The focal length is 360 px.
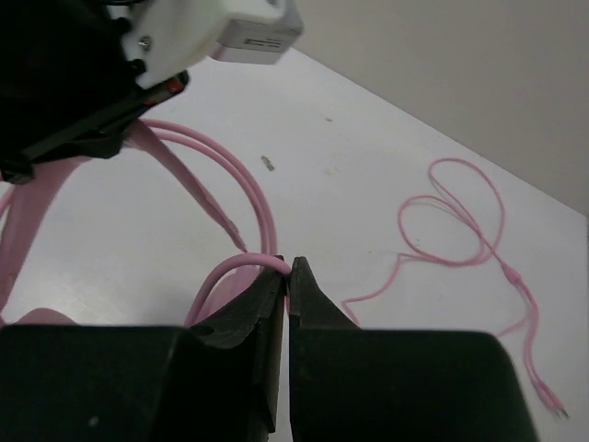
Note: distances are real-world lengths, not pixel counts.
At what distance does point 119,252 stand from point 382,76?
1.860 feet

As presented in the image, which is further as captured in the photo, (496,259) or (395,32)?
(395,32)

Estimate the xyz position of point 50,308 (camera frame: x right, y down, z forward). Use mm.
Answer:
(-263, 94, 371)

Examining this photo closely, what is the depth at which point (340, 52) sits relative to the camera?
71.5 centimetres

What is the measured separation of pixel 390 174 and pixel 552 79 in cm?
29.5

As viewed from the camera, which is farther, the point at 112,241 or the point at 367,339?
the point at 112,241

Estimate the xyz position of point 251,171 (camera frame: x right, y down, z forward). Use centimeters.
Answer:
(-7.6, -7.0, 54.2)

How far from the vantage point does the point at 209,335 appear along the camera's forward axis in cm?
7.0

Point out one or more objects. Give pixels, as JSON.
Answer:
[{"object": "thin pink cable", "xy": [457, 216]}]

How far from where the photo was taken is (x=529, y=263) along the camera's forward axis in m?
0.59

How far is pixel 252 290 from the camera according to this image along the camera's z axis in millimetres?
104

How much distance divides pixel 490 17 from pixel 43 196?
2.091 feet

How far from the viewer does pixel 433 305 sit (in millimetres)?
498

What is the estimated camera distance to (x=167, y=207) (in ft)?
1.55

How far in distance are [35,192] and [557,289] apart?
27.21 inches

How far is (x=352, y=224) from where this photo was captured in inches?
21.17

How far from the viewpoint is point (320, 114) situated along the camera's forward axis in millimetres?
657

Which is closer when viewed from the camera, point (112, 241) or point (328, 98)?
point (112, 241)
